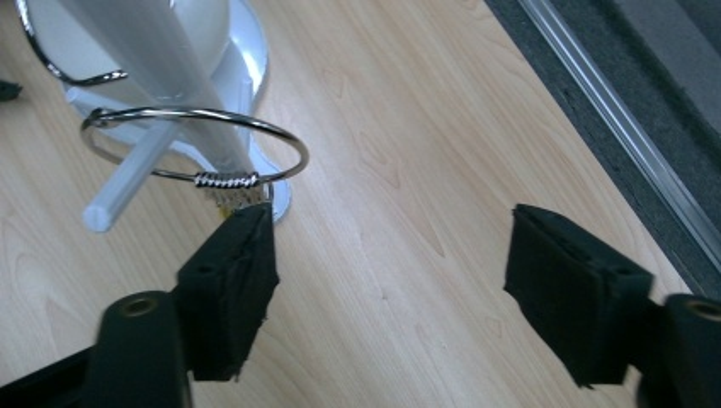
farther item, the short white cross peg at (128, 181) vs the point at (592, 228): the point at (592, 228)
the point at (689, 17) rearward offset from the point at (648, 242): 84.3 centimetres
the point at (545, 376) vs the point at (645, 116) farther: the point at (645, 116)
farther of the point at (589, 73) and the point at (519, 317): the point at (589, 73)
